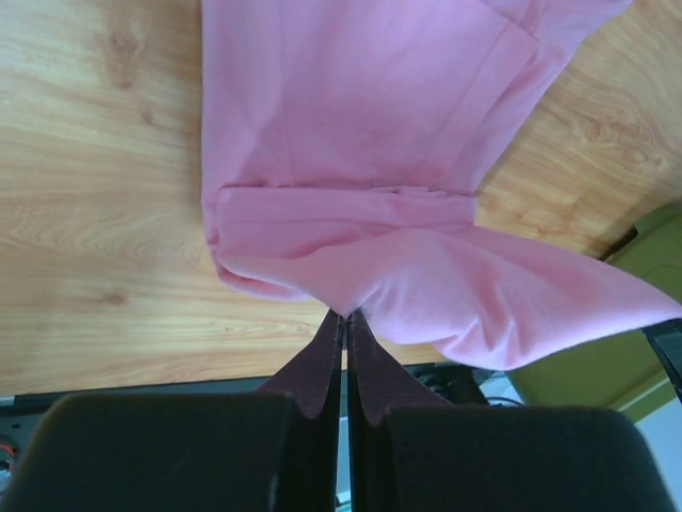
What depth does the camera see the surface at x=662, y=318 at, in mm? 202
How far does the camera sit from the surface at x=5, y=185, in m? 0.212
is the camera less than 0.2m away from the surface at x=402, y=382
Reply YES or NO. YES
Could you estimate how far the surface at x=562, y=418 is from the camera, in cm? 3.2
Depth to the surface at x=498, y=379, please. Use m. 0.707
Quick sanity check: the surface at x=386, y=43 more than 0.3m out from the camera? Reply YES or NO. NO
